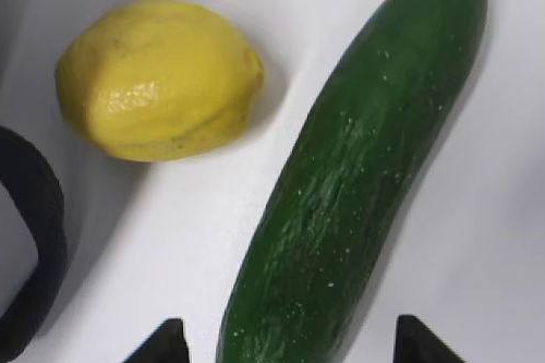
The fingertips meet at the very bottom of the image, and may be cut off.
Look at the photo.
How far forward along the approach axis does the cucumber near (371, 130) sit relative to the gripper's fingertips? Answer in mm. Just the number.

64

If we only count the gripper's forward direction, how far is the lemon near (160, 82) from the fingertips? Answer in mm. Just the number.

82

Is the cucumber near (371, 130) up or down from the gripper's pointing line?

up

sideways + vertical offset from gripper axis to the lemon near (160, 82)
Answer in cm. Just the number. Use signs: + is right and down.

-3.9, -4.8

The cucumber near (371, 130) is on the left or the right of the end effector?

right

